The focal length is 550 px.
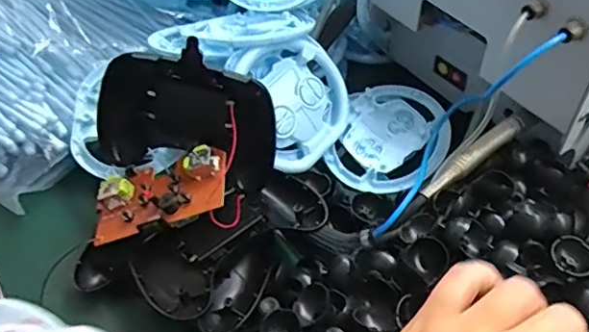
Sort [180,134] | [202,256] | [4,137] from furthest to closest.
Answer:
[4,137] > [180,134] > [202,256]

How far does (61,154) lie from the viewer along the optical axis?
0.451 metres

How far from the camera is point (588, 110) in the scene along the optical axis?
1.155 ft

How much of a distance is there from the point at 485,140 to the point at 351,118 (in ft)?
0.414

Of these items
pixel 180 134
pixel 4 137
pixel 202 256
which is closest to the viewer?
pixel 202 256

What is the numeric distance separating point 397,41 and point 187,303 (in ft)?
1.061

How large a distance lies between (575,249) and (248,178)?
230mm

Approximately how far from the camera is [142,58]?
14.91 inches

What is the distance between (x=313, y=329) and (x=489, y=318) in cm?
13.8

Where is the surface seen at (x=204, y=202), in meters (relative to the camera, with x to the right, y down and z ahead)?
(-0.057, 0.023, 0.370)

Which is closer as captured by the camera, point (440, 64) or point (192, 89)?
point (192, 89)

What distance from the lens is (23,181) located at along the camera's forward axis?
17.25 inches

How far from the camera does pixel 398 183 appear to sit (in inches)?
16.62

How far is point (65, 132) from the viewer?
0.462 metres

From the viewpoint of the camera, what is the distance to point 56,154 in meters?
0.447

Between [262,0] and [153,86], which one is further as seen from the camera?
[262,0]

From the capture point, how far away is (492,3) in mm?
369

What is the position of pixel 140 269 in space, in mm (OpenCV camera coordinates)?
(-98, 67, 381)

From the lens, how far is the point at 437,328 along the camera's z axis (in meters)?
0.216

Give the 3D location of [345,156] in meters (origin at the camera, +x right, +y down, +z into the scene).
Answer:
(0.045, -0.009, 0.476)

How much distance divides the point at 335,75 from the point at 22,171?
245 millimetres

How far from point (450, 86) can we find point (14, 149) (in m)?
0.362

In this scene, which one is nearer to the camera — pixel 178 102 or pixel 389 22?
pixel 178 102
